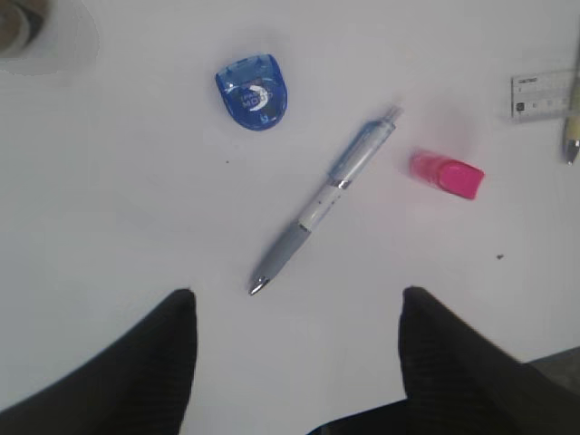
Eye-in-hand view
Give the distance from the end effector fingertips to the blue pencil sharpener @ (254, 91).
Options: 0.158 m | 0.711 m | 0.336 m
0.158 m
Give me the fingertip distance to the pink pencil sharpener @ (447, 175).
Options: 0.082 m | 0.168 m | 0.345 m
0.168 m
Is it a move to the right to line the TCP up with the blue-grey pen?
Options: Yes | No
Yes
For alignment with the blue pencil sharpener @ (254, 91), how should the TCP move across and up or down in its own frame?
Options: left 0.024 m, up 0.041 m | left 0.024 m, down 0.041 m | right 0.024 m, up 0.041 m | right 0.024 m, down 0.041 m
left 0.024 m, up 0.041 m
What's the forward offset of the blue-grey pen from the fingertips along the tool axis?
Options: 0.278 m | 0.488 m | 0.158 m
0.158 m
